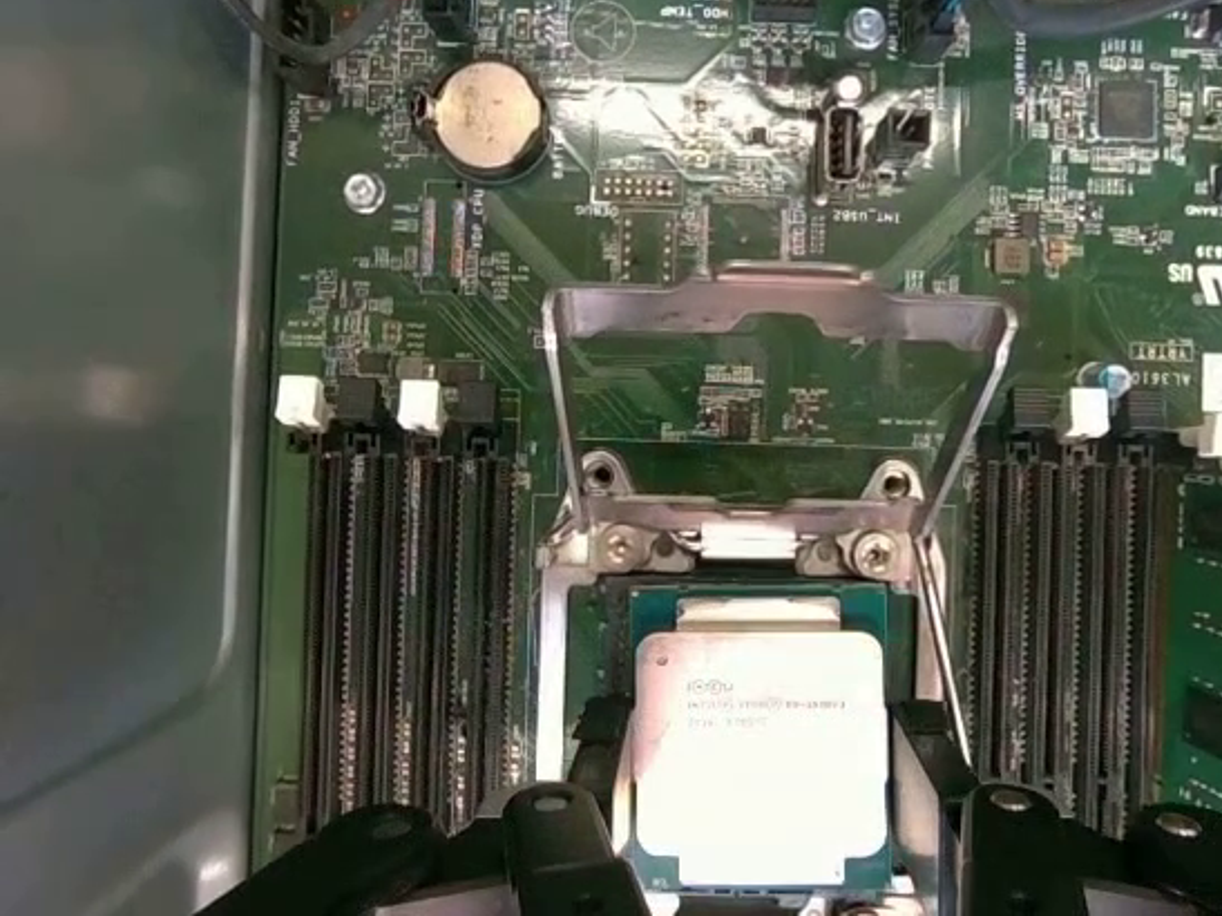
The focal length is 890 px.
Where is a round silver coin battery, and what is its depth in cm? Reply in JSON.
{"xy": [490, 117], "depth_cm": 16.3}
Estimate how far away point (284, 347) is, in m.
0.166
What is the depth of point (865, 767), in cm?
15.1
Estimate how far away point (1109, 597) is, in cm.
16.5
